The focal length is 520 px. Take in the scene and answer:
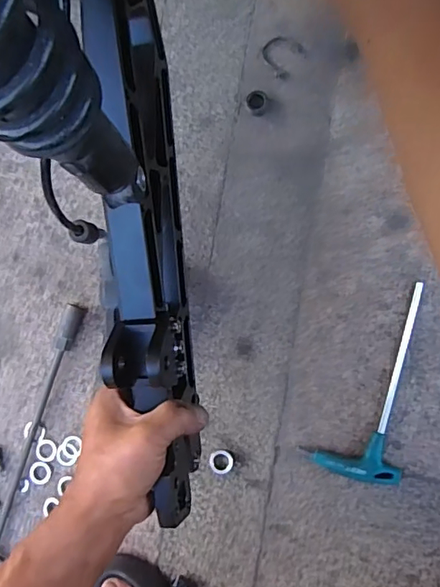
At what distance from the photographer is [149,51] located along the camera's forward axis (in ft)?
1.173

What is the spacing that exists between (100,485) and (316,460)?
0.828 feet

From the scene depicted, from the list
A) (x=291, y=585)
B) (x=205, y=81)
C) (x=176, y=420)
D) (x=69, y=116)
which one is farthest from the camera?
(x=205, y=81)

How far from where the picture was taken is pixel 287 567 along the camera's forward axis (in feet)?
1.660

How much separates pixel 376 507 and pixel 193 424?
0.264m

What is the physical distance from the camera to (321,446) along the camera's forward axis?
51.1cm

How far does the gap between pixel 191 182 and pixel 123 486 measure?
0.337m

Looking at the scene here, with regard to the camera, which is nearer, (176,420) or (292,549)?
(176,420)

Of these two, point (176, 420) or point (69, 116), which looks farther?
point (176, 420)

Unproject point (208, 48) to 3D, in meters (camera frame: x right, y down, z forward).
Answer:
(-0.012, -0.267, 0.570)

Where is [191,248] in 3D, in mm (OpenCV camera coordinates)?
(-30, -48, 549)

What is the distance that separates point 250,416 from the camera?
1.721ft

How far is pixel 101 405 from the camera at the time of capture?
363 mm

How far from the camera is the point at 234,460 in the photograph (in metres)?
0.522

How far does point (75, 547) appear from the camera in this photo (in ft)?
1.044

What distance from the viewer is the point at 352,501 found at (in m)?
0.507

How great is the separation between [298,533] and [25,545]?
0.949 ft

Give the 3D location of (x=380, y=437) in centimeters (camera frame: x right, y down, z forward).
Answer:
(15.6, 14.0, 49.9)

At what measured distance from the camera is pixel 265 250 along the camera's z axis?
1.775 feet

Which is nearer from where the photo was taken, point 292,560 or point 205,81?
point 292,560

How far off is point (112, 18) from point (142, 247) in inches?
5.14

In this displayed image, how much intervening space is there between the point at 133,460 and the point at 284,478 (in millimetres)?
239

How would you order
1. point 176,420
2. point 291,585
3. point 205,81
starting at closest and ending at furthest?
point 176,420
point 291,585
point 205,81
